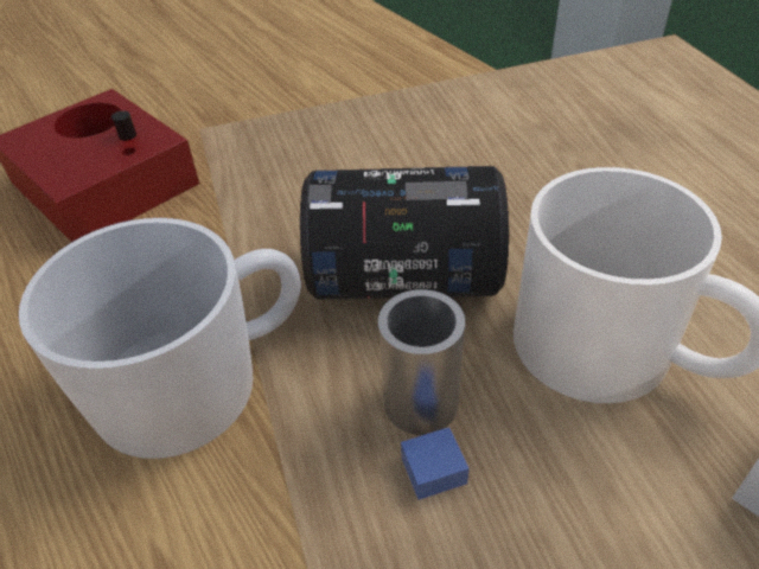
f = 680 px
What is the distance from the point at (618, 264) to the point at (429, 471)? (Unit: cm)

16.6

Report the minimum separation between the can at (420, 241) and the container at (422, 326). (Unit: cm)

3.5

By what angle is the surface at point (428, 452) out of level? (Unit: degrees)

0

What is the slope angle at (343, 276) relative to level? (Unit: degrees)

87

